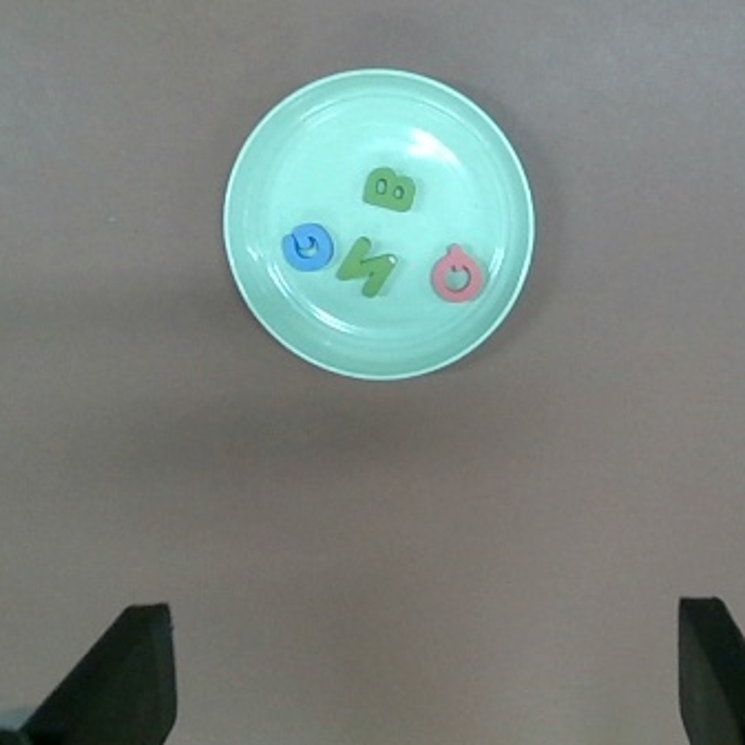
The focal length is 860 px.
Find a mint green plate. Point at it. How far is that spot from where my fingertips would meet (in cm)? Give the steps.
Where the fingertips would meet: pixel (426, 615), depth ≈ 16.4 cm
Mint green plate: pixel (376, 213), depth ≈ 56.7 cm
Forward = object depth − fingertip depth = 56.7 − 16.4 = 40.3 cm
Right of the fingertips ≈ -5.9 cm
Down from the fingertips ≈ -12.0 cm
Total distance = √(forward² + right² + down²) = √(40.3² + (-5.9)² + (-12.0)²) = 42.5 cm
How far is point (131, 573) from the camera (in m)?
0.619
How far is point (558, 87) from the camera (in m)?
0.553
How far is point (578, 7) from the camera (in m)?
0.544
